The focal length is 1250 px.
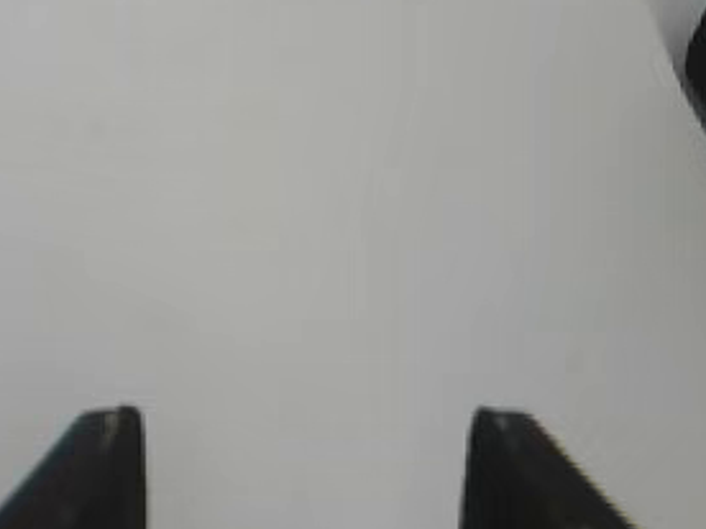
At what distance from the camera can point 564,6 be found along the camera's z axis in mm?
518

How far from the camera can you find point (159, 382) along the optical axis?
0.381m

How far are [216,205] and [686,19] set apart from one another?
22.1 centimetres

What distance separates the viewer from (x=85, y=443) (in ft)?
0.359

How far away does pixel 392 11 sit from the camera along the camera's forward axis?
1.652 ft

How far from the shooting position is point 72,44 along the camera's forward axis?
47.0 centimetres

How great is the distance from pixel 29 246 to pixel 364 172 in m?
0.120

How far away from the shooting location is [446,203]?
440 mm

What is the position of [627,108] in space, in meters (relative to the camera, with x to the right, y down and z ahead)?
(0.105, -0.060, 0.482)

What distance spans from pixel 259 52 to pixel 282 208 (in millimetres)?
80

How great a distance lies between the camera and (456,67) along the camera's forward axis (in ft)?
1.596

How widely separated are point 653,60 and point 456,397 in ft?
0.612

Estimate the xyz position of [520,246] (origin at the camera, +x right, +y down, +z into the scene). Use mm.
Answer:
(57, -6, 433)

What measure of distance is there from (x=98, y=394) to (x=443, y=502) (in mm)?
106

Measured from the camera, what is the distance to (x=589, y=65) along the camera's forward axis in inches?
19.54

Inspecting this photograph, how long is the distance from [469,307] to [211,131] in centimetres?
11.5

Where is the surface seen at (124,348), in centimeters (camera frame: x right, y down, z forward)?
(-7.1, 2.6, 38.7)

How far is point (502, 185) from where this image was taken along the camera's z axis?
0.450 m
